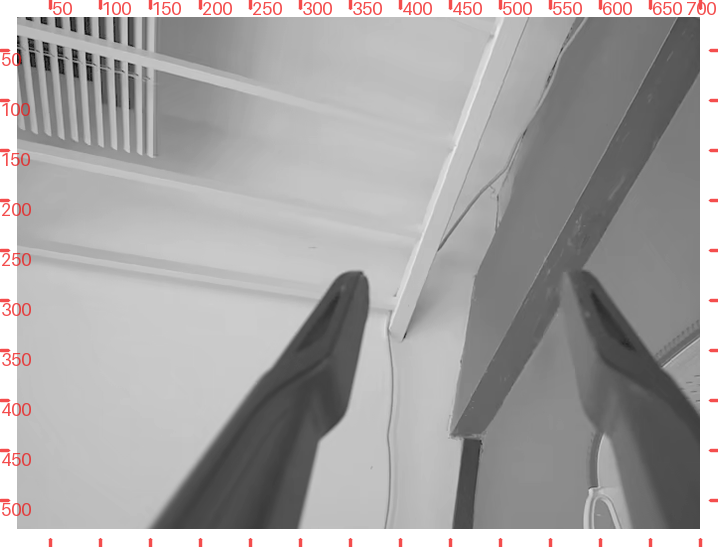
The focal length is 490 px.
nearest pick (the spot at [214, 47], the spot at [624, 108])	The spot at [624, 108].
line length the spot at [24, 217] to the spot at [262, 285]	44.1 cm.
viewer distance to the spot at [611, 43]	69.3 cm.
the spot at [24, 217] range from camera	99.2 cm.
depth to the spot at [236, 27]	94.5 cm.
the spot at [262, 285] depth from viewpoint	102.3 cm.
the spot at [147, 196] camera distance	103.2 cm.
